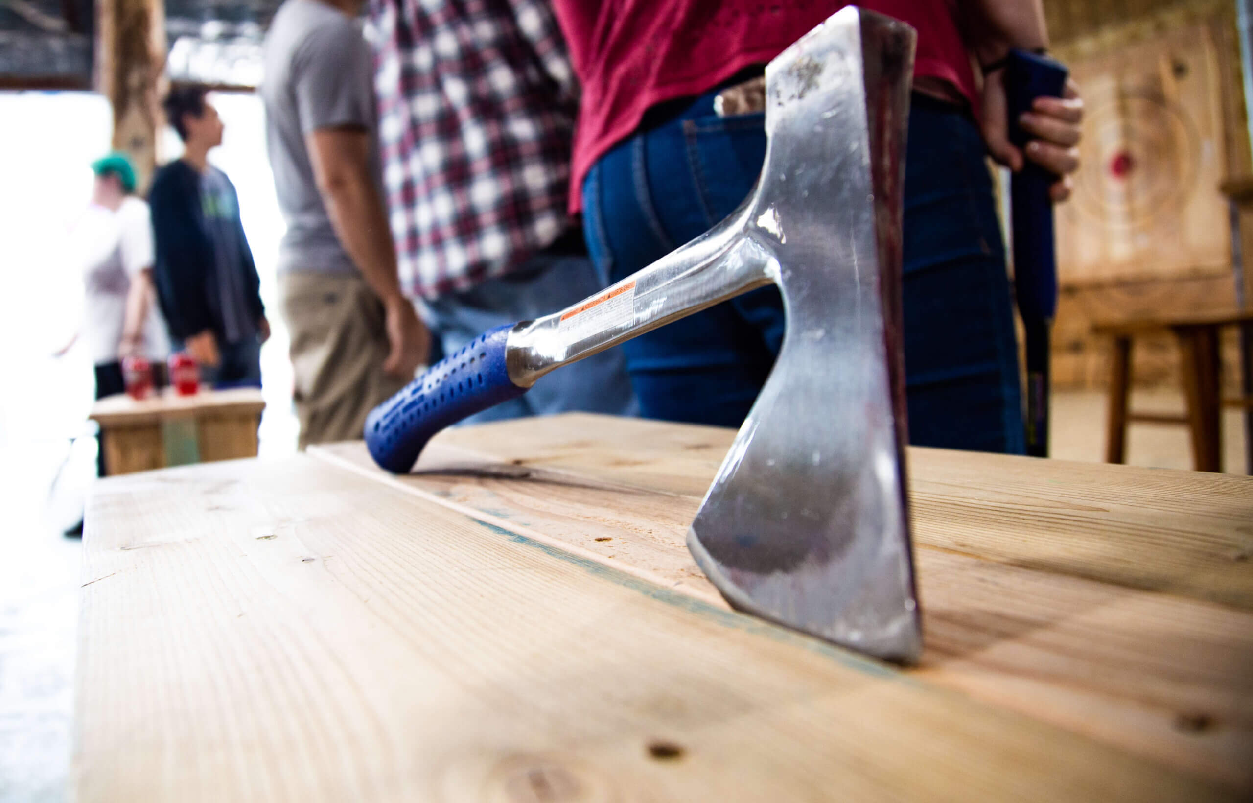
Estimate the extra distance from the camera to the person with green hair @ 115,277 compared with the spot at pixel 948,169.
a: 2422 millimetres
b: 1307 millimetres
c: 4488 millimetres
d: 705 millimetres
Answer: a
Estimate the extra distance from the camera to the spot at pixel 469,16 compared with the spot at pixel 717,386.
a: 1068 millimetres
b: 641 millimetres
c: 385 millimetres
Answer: c
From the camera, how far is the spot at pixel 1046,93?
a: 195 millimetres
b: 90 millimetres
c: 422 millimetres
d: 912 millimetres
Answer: d
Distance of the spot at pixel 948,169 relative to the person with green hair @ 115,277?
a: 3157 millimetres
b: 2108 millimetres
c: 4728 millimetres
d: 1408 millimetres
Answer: a
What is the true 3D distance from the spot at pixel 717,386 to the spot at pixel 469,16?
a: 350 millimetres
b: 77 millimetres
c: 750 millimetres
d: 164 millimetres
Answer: c
